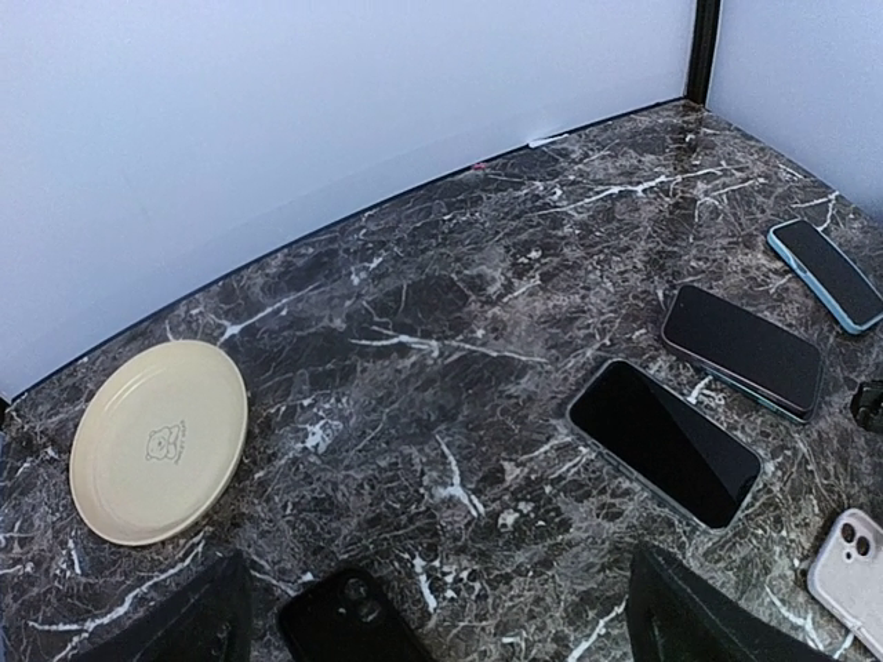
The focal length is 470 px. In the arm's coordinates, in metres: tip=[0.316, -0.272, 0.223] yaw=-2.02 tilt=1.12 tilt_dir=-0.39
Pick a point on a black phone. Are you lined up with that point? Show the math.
Black phone: at (749, 352)
Going straight down, the gripper lands at: (480, 637)
Gap right in the image ≈ 0.234 m
Gap up in the image ≈ 0.178 m
Image right, in the arm's axes = (cos(yaw), sin(yaw)) = (cos(-2.02), sin(-2.02)) = (-0.434, -0.901)
Image up, in the arm's axes = (-sin(yaw), cos(yaw)) = (0.901, -0.434)
Move = gap right × image right + gap up × image up = 0.234 × (-0.434, -0.901) + 0.178 × (0.901, -0.434) = (0.059, -0.288) m
Goal = tip + move = (0.316, -0.272) + (0.059, -0.288) = (0.375, -0.560) m
Distance to move = √(0.059² + (-0.288)²) = 0.294 m
Lined up (within 0.02 m)? 0.294 ≥ 0.02, so no
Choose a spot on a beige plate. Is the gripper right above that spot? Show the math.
Beige plate: at (160, 433)
Going straight down, the gripper lands at: (480, 637)
Gap right in the image ≈ -0.276 m
Gap up in the image ≈ 0.156 m
Image right, in the arm's axes = (cos(yaw), sin(yaw)) = (cos(-2.02), sin(-2.02)) = (-0.434, -0.901)
Image up, in the arm's axes = (-sin(yaw), cos(yaw)) = (0.901, -0.434)
Move = gap right × image right + gap up × image up = -0.276 × (-0.434, -0.901) + 0.156 × (0.901, -0.434) = (0.260, 0.181) m
Goal = tip + move = (0.316, -0.272) + (0.260, 0.181) = (0.576, -0.091) m
Distance to move = √(0.260² + 0.181²) = 0.317 m
Lined up (within 0.02 m)? 0.317 ≥ 0.02, so no
